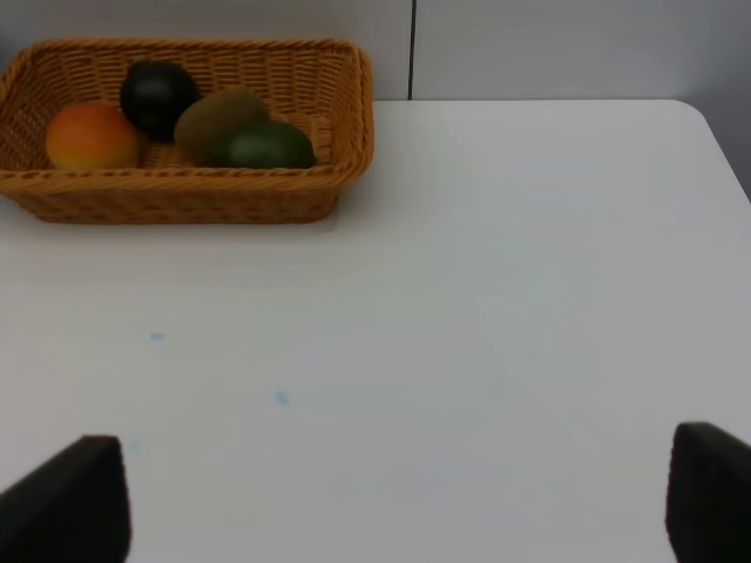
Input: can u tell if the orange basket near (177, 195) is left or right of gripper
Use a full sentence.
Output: From the hand's current position, the orange basket near (177, 195) is to the left.
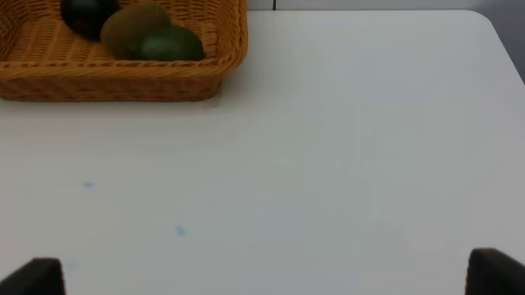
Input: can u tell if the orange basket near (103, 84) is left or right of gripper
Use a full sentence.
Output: From the hand's current position, the orange basket near (103, 84) is to the left.
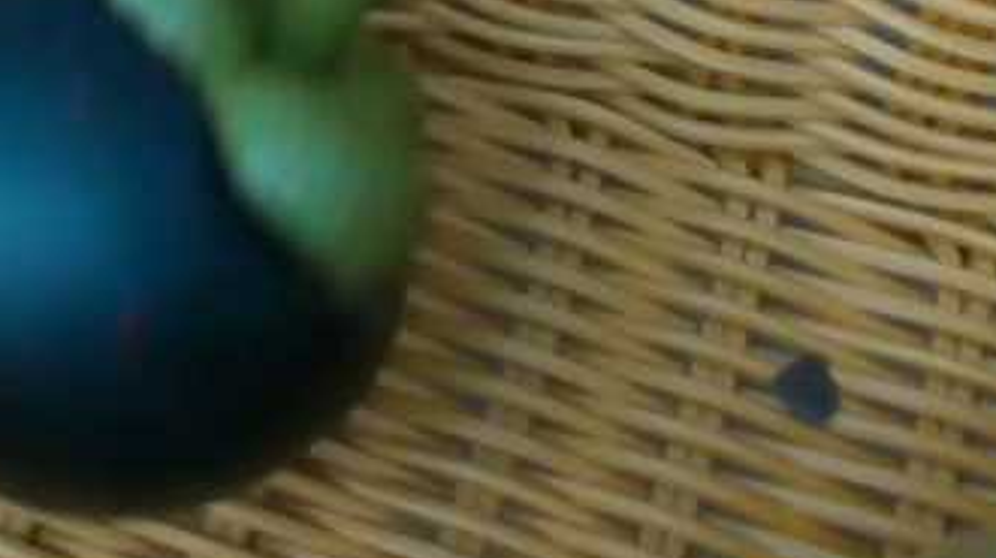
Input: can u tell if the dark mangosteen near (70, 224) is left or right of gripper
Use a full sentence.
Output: From the hand's current position, the dark mangosteen near (70, 224) is to the left.
